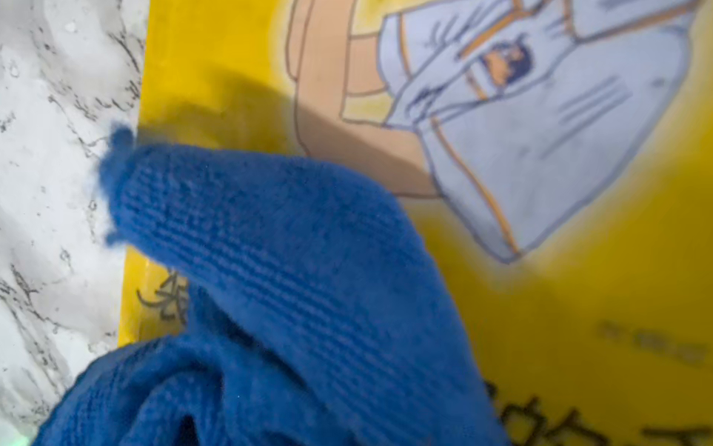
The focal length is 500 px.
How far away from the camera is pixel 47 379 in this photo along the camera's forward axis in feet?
0.493

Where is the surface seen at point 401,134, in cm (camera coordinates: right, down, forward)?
(0.7, -1.4, 8.4)

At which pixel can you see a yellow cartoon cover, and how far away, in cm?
(694,210), 7.2 cm

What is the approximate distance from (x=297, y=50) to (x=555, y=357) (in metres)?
0.062

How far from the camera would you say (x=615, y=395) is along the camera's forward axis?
81mm

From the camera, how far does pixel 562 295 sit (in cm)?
8.0

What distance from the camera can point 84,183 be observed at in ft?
0.412

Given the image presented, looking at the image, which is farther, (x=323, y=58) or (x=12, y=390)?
(x=12, y=390)

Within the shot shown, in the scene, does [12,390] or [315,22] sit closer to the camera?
[315,22]

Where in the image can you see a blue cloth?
(270, 328)

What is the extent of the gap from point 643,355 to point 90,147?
0.122 m

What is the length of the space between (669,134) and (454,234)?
0.095 ft

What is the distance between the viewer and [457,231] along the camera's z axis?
0.083 m

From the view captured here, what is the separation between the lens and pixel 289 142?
0.092 meters

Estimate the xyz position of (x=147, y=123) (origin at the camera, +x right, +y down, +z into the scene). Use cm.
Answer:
(-4.9, -2.2, 10.8)

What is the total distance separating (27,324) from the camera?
0.150 meters

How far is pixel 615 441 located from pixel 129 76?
11.4 cm

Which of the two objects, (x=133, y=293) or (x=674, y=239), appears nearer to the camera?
(x=674, y=239)

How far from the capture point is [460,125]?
80 millimetres
